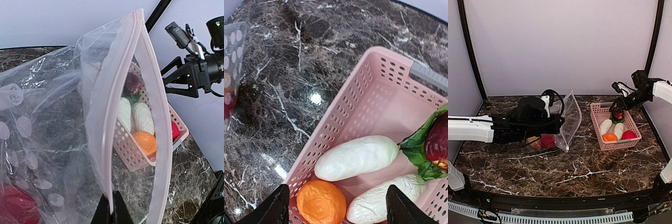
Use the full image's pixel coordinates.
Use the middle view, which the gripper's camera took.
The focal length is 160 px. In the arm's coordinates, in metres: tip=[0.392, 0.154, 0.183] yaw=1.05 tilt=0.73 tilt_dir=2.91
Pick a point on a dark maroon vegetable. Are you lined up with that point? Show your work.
Dark maroon vegetable: pixel (446, 137)
Going straight down, the gripper lands at: (360, 171)
Gap right in the image ≈ 0.116 m
Gap up in the image ≈ 0.038 m
Image right, in the arm's axes = (cos(yaw), sin(yaw)) = (cos(1.05), sin(1.05)) = (0.498, 0.867)
Image up, in the arm's axes = (-sin(yaw), cos(yaw)) = (-0.867, 0.498)
Move = gap right × image right + gap up × image up = 0.116 × (0.498, 0.867) + 0.038 × (-0.867, 0.498) = (0.025, 0.119) m
Goal = tip + move = (0.392, 0.154) + (0.025, 0.119) = (0.417, 0.273) m
Length of the move = √(0.025² + 0.119²) = 0.122 m
Lined up (within 0.02 m)? 0.122 ≥ 0.02, so no
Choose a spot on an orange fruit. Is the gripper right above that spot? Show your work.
Orange fruit: pixel (321, 203)
Going straight down, the gripper lands at: (360, 171)
Gap right in the image ≈ -0.053 m
Gap up in the image ≈ -0.048 m
Image right, in the arm's axes = (cos(yaw), sin(yaw)) = (cos(1.05), sin(1.05)) = (0.498, 0.867)
Image up, in the arm's axes = (-sin(yaw), cos(yaw)) = (-0.867, 0.498)
Move = gap right × image right + gap up × image up = -0.053 × (0.498, 0.867) + (-0.048) × (-0.867, 0.498) = (0.015, -0.070) m
Goal = tip + move = (0.392, 0.154) + (0.015, -0.070) = (0.407, 0.084) m
Length of the move = √(0.015² + (-0.070)²) = 0.072 m
Lined up (within 0.02 m)? 0.072 ≥ 0.02, so no
